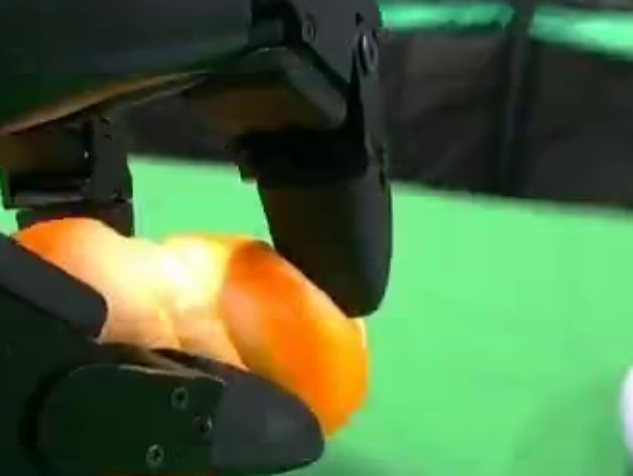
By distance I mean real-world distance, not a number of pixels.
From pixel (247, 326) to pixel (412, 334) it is 175 mm.
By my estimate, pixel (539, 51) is 893 mm from the camera.
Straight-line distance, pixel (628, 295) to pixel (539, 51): 585 mm.
